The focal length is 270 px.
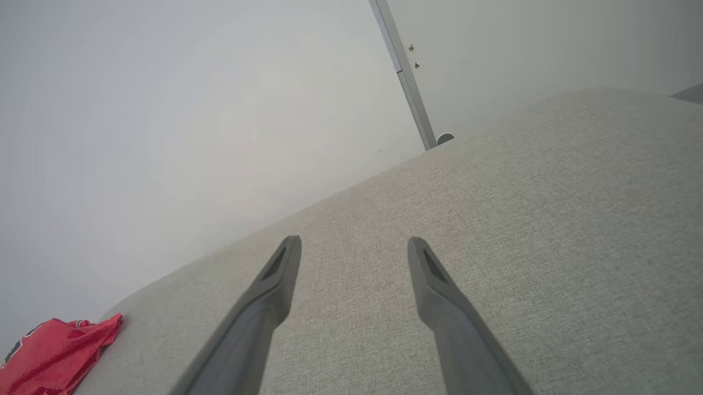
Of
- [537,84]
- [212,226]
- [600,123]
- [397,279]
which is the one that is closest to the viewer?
[397,279]

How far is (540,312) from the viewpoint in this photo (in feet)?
0.560

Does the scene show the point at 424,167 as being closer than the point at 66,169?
Yes

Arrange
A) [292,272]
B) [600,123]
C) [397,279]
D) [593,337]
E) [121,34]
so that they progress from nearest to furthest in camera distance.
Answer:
[292,272] < [593,337] < [397,279] < [600,123] < [121,34]

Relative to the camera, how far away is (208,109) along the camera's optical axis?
605mm

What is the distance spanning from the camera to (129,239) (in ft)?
2.609

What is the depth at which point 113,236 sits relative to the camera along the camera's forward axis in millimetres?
789

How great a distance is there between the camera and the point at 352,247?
11.91 inches

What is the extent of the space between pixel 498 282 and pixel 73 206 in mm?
1035

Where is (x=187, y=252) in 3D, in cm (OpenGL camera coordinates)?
(-50.2, -17.2, -82.8)

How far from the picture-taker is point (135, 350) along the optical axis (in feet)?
1.167

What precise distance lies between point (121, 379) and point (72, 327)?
0.500 ft

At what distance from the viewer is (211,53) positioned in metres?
0.545

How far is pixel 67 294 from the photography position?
92.4cm

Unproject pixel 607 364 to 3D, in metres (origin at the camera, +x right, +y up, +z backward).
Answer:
(0.138, -0.090, -0.137)

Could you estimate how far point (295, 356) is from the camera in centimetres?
22.8

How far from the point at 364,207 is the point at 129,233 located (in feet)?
2.621

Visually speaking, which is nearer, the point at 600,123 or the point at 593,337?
the point at 593,337

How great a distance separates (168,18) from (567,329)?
73.5 cm

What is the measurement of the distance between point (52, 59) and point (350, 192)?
2.302 feet

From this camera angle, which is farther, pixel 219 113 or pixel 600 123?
pixel 219 113

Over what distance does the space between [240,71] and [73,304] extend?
110.9 centimetres

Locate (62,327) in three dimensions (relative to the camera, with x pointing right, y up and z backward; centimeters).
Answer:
(-42.7, -19.4, -37.6)
